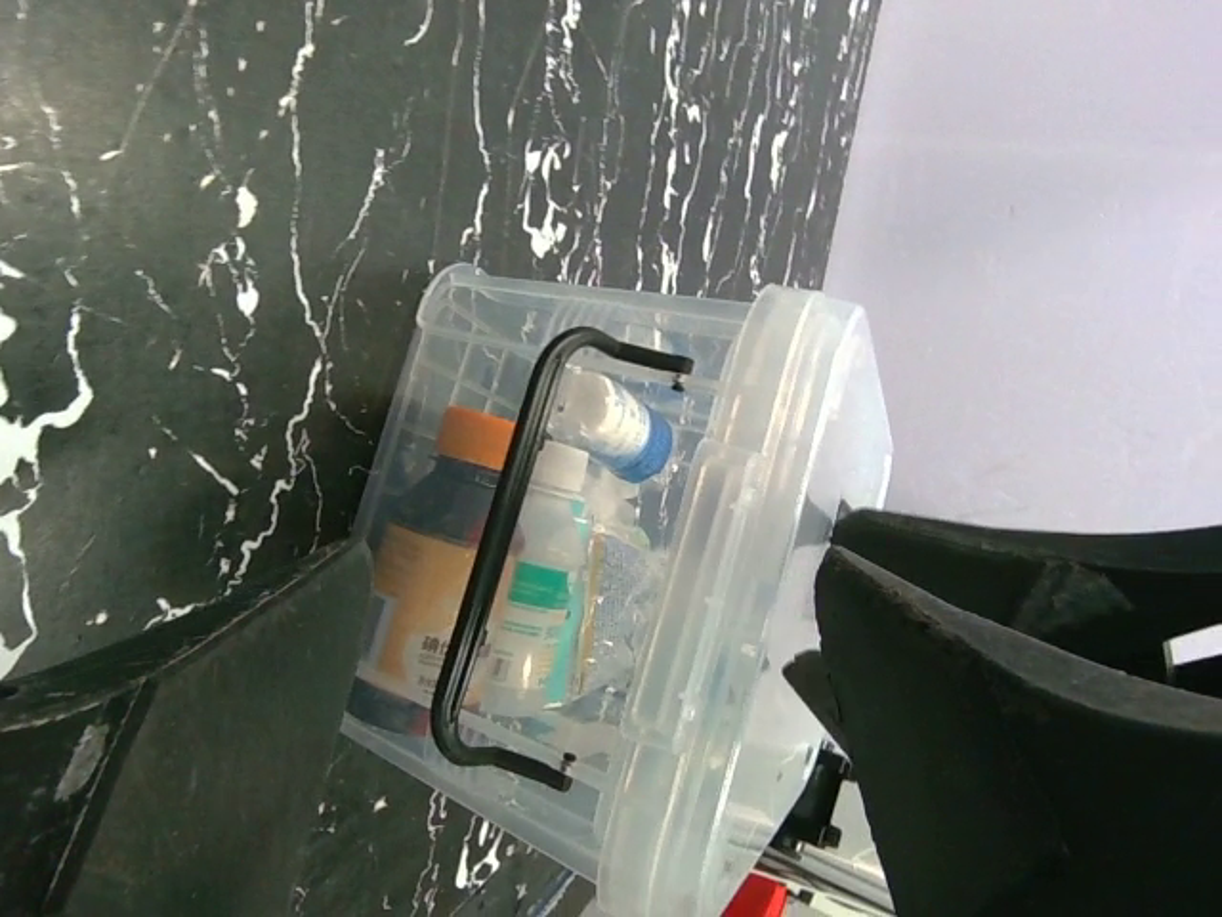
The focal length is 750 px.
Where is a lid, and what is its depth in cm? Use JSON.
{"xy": [472, 438], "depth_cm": 23.0}
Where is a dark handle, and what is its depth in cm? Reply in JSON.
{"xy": [545, 377], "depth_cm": 17.3}
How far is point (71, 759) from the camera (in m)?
0.066
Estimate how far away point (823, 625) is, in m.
0.141
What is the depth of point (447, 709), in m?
0.169
